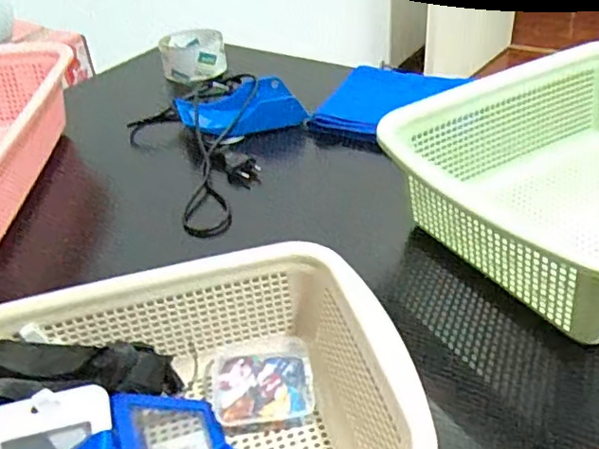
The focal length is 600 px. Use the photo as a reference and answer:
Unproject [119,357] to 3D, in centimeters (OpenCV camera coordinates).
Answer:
(-10.8, 8.0, 36.1)

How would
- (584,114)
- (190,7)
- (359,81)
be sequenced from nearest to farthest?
(584,114) → (359,81) → (190,7)

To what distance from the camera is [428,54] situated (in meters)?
2.011

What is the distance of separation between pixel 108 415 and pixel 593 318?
320 mm

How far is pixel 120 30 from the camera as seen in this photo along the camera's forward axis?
1.399m

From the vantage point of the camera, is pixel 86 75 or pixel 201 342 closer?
pixel 201 342

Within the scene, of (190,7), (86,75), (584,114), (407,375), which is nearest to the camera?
(407,375)

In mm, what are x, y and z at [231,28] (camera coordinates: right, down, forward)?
(-196, -567, 1734)

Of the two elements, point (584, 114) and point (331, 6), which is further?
point (331, 6)

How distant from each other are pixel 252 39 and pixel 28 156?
4.242 ft

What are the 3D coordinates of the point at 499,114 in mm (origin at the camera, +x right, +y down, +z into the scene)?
(194, -107, 580)

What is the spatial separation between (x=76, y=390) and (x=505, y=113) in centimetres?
45.7

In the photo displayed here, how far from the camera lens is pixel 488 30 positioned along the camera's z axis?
221.5 centimetres

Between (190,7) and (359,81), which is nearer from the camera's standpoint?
(359,81)

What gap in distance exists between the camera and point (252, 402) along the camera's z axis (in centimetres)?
38.5

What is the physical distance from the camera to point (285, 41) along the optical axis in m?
1.890

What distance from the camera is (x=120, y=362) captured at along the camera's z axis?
361mm

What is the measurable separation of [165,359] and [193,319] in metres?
0.033

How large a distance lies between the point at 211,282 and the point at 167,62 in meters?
0.519

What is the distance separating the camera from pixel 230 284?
41.4 centimetres

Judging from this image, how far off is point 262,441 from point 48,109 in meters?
0.469

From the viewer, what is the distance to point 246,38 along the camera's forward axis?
1.781m

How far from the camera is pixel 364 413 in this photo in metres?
0.378
